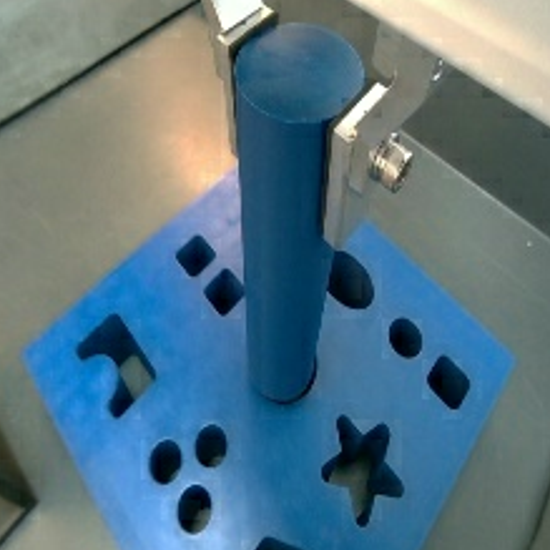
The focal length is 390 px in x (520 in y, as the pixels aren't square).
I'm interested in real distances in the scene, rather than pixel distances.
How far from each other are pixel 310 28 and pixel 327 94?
0.083ft

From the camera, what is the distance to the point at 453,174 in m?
0.398

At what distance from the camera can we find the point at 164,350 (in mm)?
252

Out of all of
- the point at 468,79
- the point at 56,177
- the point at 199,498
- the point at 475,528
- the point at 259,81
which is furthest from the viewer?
the point at 56,177

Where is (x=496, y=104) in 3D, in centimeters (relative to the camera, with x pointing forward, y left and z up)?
(35.2, -20.2, 11.7)

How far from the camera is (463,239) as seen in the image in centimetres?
36.1

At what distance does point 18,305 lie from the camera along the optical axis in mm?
321

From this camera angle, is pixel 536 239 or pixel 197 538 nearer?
pixel 197 538

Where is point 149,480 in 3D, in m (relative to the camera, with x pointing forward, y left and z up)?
(0.218, 0.069, -0.085)

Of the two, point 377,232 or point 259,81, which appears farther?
point 377,232

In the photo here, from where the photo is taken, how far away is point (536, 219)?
366 millimetres

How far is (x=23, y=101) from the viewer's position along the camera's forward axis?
0.420m

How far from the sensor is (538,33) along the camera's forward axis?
2.58 inches

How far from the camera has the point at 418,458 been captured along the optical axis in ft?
0.746

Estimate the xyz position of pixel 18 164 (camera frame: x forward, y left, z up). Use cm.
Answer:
(39.0, 25.9, 8.4)

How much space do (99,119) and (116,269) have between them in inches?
8.16

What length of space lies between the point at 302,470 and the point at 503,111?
11.84 inches

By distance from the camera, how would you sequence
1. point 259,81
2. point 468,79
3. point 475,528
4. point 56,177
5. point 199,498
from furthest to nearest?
point 56,177, point 468,79, point 475,528, point 199,498, point 259,81

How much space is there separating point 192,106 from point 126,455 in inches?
11.95

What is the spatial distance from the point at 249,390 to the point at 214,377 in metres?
0.023

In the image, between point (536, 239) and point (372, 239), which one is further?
point (536, 239)

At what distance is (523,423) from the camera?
0.289 meters

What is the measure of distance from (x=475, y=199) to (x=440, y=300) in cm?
15.4
